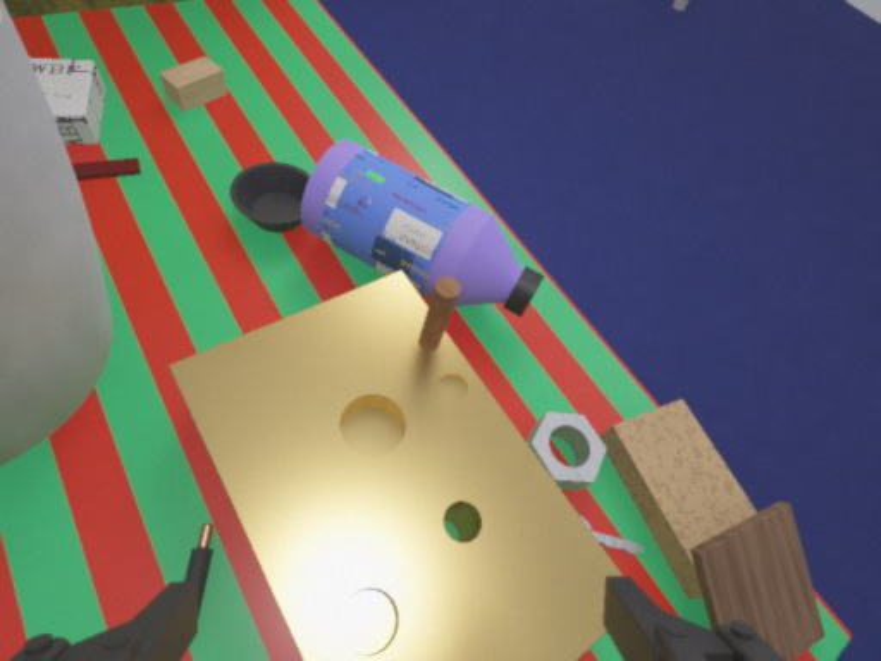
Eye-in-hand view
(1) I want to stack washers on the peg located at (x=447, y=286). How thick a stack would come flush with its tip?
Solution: 0.050 meters
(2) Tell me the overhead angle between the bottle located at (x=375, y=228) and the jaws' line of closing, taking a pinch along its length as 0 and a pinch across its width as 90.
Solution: 29°
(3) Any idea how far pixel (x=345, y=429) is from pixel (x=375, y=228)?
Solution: 0.118 meters
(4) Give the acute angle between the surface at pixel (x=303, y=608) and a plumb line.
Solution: 90°
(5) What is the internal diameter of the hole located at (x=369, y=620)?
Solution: 0.023 meters
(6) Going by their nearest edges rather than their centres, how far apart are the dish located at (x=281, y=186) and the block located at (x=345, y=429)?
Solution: 0.080 meters
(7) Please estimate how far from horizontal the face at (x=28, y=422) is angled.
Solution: 78°
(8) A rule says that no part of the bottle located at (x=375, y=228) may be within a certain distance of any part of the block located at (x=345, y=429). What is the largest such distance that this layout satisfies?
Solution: 0.009 meters
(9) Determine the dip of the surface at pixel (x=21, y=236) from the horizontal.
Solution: 84°
